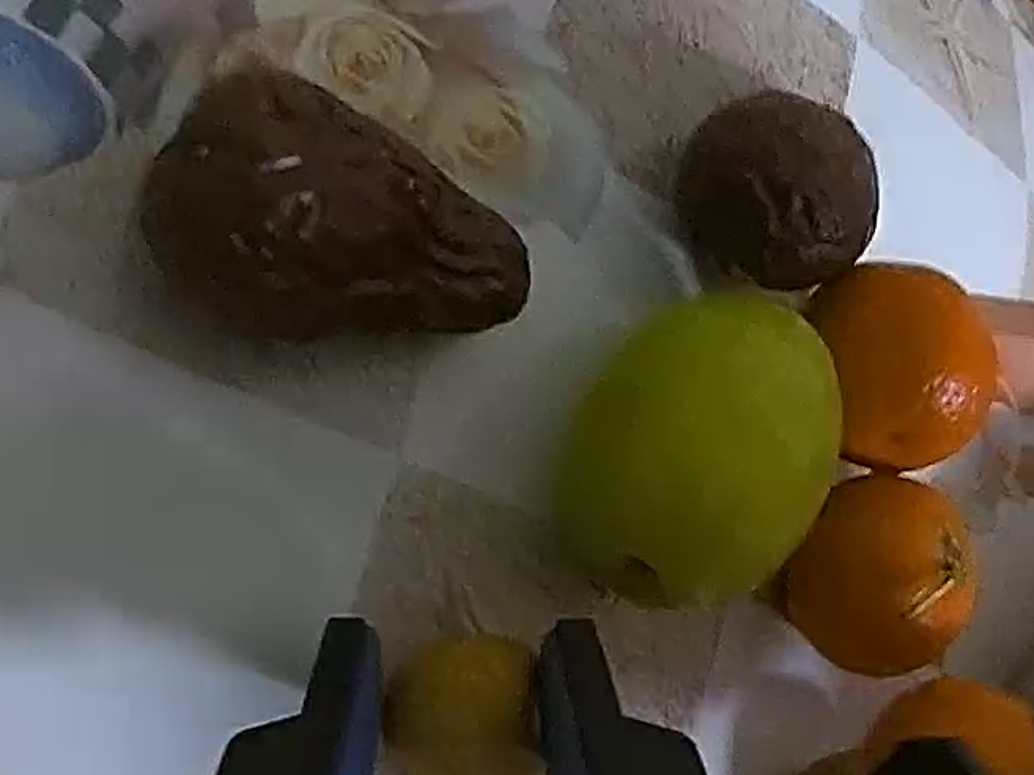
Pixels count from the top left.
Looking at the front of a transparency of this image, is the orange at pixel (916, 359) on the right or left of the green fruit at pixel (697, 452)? right
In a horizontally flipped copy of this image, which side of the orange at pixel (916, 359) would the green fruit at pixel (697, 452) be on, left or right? right
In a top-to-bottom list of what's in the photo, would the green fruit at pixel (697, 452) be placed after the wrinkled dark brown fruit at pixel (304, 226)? yes
